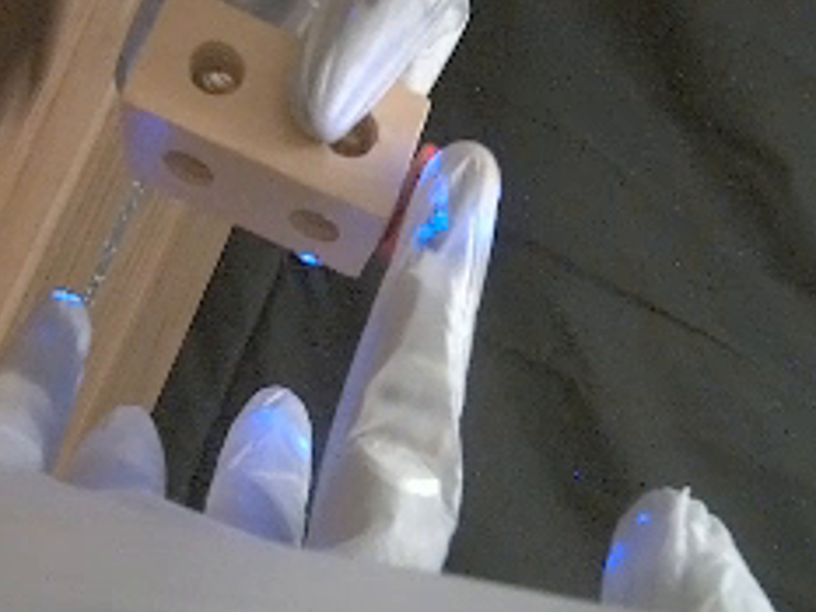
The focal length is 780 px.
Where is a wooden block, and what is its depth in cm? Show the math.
Location: (222, 148)
Edge pixels: (135, 69), (398, 194)
Size in pixels = sqrt((398 - 135)^2 + (194 - 69)^2) = 291 px
True size ≈ 5.0 cm
Depth = focal length * true size / size in pixels = 780 * 5.0 / 291 = 13.4 cm
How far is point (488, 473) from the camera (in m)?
0.66
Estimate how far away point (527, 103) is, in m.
0.72
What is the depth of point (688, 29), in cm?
73.7
